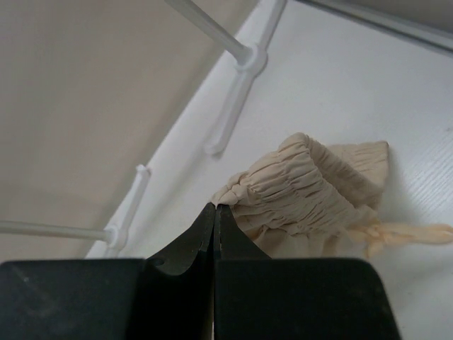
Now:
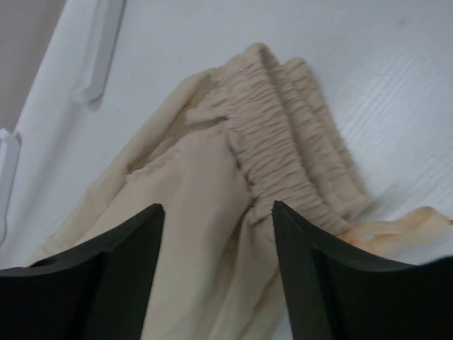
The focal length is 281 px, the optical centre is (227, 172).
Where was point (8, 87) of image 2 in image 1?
[150, 136]
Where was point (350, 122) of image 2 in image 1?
[412, 188]
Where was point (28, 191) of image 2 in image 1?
[151, 212]
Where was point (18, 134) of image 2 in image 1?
[149, 169]
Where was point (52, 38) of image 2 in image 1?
[187, 106]
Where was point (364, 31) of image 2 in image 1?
[423, 131]
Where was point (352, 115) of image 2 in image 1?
[413, 184]
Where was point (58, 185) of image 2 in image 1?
[178, 209]
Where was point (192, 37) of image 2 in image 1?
[299, 119]
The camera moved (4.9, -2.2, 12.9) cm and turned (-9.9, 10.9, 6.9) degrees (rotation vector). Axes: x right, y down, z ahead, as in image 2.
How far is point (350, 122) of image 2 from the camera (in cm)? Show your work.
Same point in image 1: (412, 188)
Lens distortion: small
With the camera's turn undone = (412, 188) rotated by (9.9, -10.9, -6.9) degrees = (342, 123)
Disparity in x = 342 − 350 = -8 px, too small to triangulate
Depth ≈ 19.7 cm
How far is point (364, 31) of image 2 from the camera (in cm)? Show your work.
Same point in image 1: (423, 131)
Lens distortion: small
With the camera's turn undone = (423, 131) rotated by (9.9, -10.9, -6.9) degrees = (350, 67)
Disparity in y = 67 − 31 = 36 px
Pixels from centre = 67 − 172 = -105 px
Depth = (focal length × move down − pixels from centre × move ahead) ÷ disparity = (281 × (-2.2) − (-105) × 12.9) ÷ 36 = (-618.2 − (-1354.5)) ÷ 36 = 736.3 ÷ 36 = 20.5 cm
